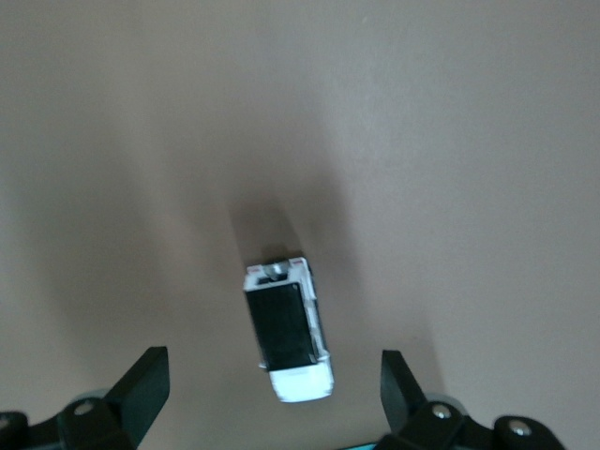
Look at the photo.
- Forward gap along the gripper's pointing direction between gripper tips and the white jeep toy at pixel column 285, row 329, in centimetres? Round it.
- Approx. 10 cm.
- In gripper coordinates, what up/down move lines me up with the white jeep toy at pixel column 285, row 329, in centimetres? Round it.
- Down by 3 cm.
